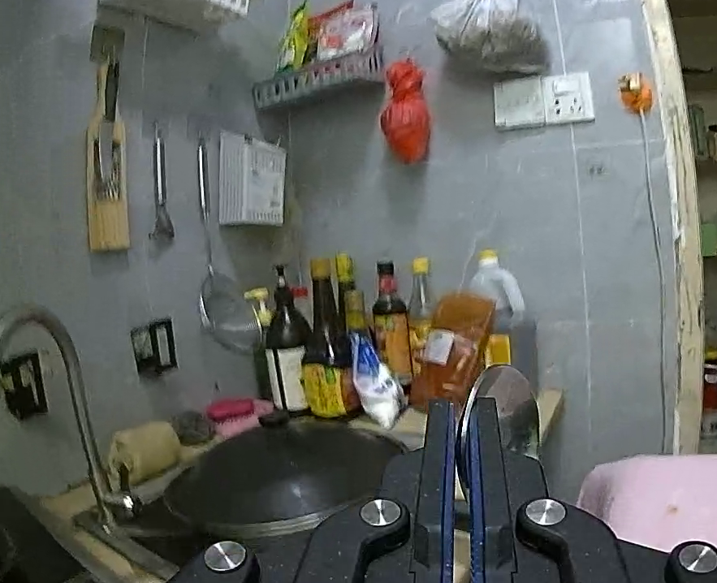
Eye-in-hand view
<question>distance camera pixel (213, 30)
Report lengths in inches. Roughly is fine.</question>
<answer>32 inches</answer>
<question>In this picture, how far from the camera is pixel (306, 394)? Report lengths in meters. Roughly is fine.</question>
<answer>0.82 meters</answer>
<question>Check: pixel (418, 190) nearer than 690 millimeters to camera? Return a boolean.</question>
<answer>false</answer>
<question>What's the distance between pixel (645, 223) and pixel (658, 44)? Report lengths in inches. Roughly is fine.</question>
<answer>13 inches</answer>
